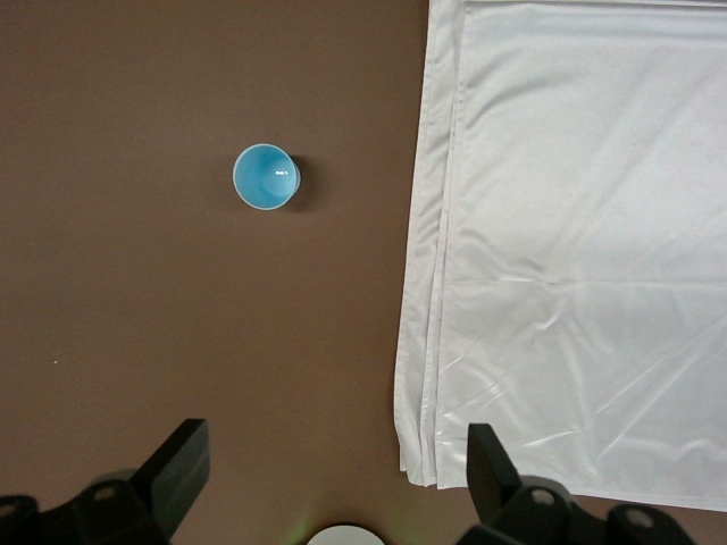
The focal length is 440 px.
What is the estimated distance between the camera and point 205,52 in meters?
0.570

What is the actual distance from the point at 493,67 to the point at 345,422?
539 mm

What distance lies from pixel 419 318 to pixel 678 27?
1.613 ft

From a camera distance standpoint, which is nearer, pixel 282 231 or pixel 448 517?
pixel 282 231

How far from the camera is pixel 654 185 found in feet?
1.916

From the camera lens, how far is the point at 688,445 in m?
0.658

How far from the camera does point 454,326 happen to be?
2.071 ft

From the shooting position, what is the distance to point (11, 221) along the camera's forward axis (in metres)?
0.623

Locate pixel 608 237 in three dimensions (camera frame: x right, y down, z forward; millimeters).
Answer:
(331, -54, 600)

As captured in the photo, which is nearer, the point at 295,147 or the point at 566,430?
the point at 295,147

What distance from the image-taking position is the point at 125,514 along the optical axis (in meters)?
0.097

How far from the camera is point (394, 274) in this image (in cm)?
62.1

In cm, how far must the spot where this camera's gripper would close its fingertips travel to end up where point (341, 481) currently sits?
58.8

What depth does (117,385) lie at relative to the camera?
2.196 feet

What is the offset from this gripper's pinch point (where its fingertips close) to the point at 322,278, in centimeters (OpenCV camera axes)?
(-5.4, -6.0, 46.2)

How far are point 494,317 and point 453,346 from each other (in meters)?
0.072

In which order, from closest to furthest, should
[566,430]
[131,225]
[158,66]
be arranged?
[158,66]
[131,225]
[566,430]

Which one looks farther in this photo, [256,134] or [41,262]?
[41,262]

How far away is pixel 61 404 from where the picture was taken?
679 mm

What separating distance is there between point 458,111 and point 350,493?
590mm

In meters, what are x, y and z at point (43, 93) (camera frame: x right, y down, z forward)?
(-0.434, -0.247, 0.586)

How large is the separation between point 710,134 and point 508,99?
268 millimetres

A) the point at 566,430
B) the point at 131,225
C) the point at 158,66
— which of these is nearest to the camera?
the point at 158,66

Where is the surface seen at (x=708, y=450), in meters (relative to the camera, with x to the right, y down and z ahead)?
(0.515, 0.261, 0.659)

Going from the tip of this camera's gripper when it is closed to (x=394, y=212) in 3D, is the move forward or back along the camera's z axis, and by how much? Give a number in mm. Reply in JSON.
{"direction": "forward", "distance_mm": 440}

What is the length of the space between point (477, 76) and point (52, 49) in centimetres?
55.7

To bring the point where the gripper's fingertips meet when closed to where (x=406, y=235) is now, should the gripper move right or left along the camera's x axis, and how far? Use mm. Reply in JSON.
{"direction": "right", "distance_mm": 64}
